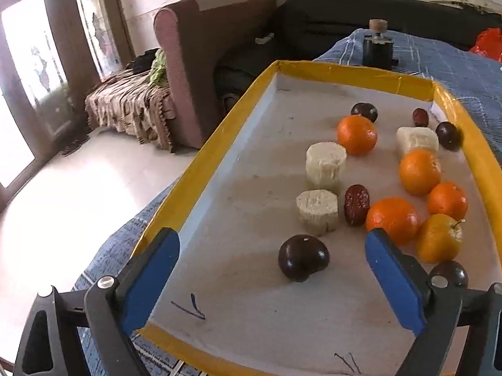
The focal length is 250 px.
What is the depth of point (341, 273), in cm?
13.3
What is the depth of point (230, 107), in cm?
139.3
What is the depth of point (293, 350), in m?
0.10
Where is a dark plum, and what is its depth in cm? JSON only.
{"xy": [303, 257], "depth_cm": 12.4}
